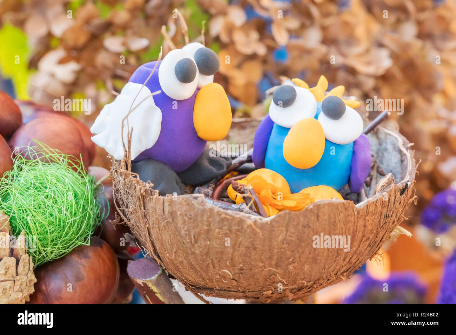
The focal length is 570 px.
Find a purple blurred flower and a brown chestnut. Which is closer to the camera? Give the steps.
Purple blurred flower: pixel (394, 292), depth ≈ 31.0 cm
Brown chestnut: pixel (79, 276), depth ≈ 21.0 cm
Depths: 21.0 < 31.0
Closer: brown chestnut
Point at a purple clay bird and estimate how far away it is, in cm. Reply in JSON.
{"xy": [168, 109], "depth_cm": 21.2}
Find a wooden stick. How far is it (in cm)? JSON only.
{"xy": [230, 206], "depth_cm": 20.7}
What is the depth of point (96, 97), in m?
0.32
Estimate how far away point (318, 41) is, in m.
0.33
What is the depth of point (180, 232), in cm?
19.1
